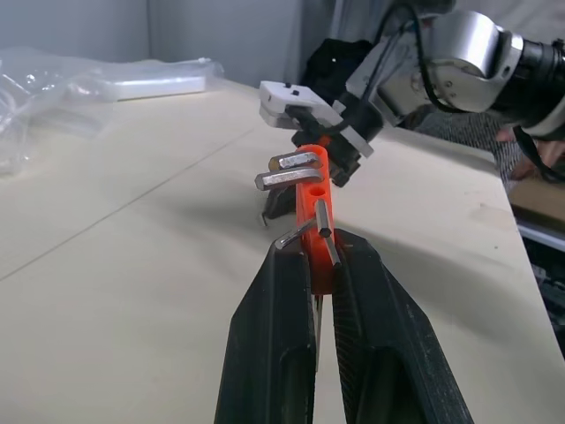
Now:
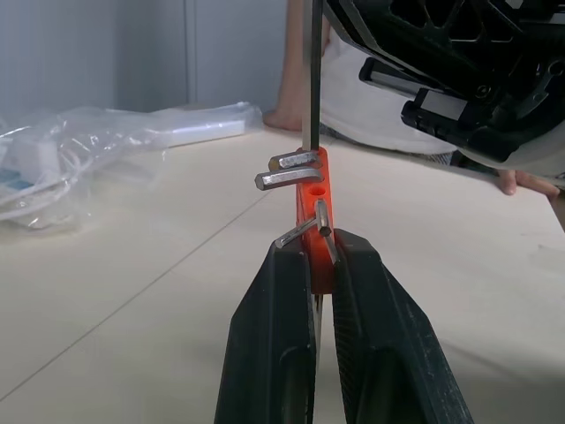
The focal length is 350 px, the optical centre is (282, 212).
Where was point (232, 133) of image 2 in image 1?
[191, 90]
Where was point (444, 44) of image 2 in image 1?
moved
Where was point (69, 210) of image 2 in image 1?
[3, 156]
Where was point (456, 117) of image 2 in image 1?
moved
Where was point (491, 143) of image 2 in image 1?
moved
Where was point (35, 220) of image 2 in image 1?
out of view
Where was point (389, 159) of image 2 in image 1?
hidden
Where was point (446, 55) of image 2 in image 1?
moved
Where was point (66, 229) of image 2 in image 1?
out of view
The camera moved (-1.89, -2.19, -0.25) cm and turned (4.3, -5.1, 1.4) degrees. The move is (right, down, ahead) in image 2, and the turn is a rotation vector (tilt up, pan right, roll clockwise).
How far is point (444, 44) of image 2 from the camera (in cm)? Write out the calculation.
In image 1: it moved, so can't triangulate
Estimated depth ≈ 9.6 cm
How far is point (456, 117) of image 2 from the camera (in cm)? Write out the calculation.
In image 1: it moved, so can't triangulate
Estimated depth ≈ 11.2 cm
